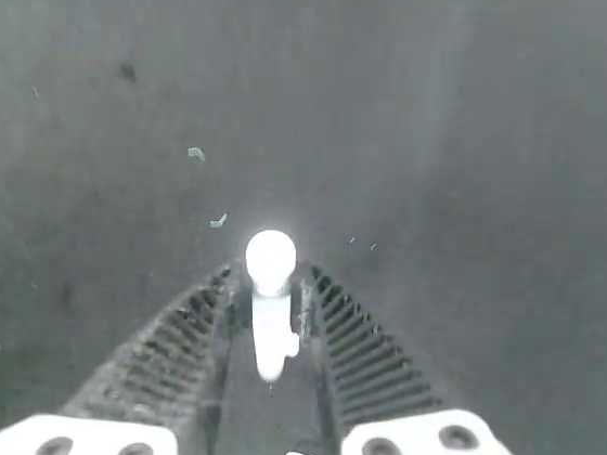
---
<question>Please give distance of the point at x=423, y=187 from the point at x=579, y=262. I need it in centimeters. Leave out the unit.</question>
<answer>9.3</answer>
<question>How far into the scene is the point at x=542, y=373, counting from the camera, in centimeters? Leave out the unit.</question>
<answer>25.8</answer>
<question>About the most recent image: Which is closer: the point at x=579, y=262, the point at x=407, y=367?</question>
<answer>point at x=407, y=367</answer>
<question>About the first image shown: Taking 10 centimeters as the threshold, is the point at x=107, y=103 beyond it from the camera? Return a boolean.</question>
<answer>true</answer>
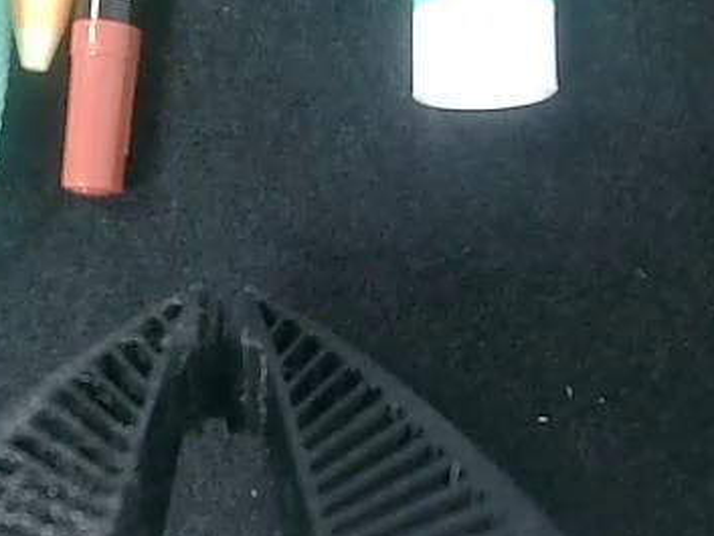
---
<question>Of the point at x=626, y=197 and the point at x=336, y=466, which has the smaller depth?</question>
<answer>point at x=336, y=466</answer>
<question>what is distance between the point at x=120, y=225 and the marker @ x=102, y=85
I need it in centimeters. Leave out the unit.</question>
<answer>2.4</answer>
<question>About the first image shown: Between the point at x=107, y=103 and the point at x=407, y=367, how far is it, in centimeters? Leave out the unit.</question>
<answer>20.2</answer>
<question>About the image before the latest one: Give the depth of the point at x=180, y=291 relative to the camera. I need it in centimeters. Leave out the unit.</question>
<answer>23.9</answer>
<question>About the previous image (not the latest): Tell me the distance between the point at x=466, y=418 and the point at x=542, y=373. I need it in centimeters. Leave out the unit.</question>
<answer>20.8</answer>
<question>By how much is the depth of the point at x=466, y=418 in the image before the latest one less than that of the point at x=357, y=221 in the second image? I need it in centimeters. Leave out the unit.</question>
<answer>7.4</answer>
